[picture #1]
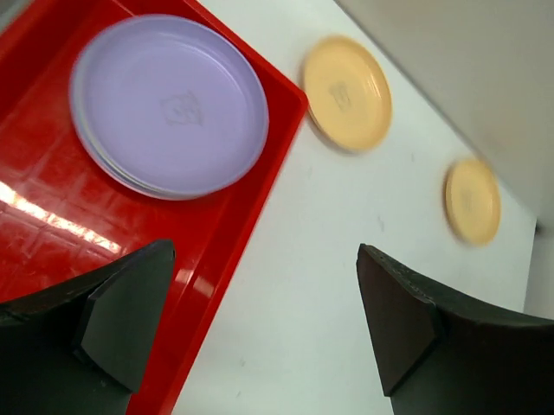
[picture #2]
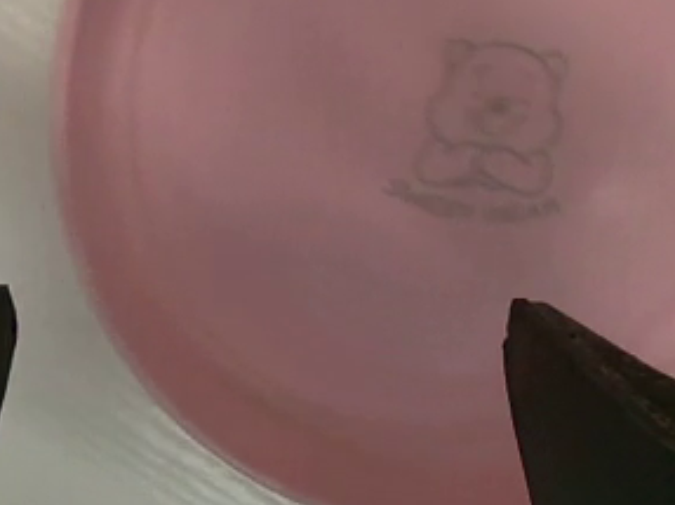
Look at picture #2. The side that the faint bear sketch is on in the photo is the right.
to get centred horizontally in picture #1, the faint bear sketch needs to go right.
